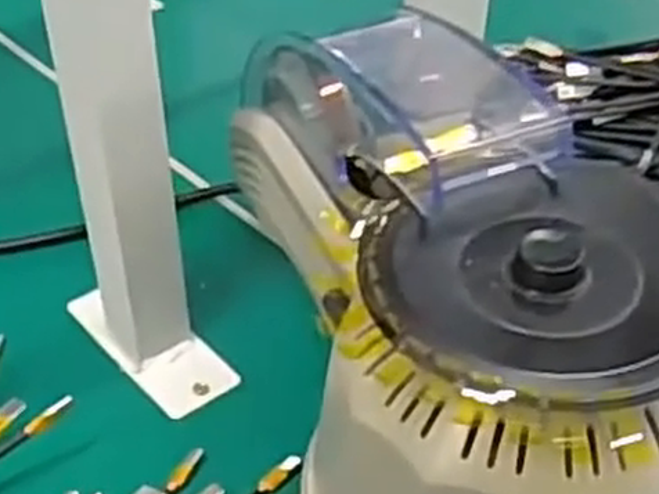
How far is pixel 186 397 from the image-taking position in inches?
19.17

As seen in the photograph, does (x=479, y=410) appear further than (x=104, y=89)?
No

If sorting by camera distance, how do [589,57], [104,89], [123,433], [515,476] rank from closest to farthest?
[515,476] < [104,89] < [123,433] < [589,57]

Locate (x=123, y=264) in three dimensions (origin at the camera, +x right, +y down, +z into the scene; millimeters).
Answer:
(-89, 8, 459)

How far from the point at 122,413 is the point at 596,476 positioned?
0.24 metres

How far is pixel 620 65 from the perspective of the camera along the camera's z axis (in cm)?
66.8

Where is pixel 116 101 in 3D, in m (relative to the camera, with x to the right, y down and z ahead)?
(-0.083, -0.056, 0.417)

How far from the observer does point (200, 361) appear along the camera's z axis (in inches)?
19.74

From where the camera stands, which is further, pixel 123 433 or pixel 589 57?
pixel 589 57

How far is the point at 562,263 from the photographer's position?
332mm

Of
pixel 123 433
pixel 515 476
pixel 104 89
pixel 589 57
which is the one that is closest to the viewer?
pixel 515 476

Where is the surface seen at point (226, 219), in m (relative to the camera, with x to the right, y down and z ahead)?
(-0.058, -0.015, 0.602)

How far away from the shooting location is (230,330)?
0.53 meters

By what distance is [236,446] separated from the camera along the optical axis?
1.521 ft

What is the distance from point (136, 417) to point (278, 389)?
0.07 m

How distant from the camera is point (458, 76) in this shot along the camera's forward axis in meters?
0.48

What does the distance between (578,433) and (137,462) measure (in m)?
0.21

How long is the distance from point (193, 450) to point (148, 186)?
11.7cm

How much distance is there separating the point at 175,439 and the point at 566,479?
208 mm

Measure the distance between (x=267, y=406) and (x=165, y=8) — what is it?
1.319ft

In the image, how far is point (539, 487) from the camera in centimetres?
31.4

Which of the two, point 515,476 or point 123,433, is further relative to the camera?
point 123,433

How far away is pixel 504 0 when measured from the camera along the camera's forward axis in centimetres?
84.7
